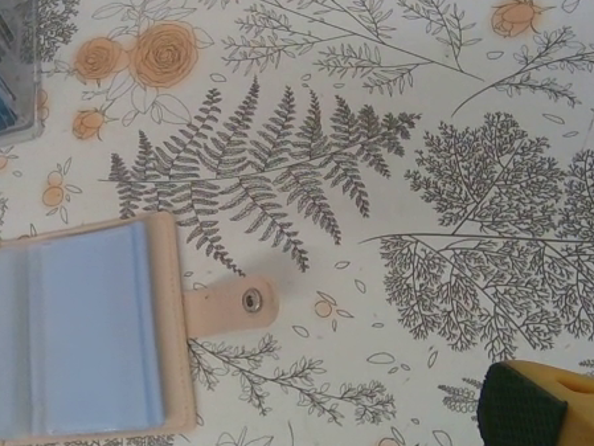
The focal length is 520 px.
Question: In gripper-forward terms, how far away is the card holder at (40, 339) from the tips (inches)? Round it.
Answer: approx. 5 in

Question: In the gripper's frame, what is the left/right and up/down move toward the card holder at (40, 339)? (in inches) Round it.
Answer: left: 4 in and down: 4 in

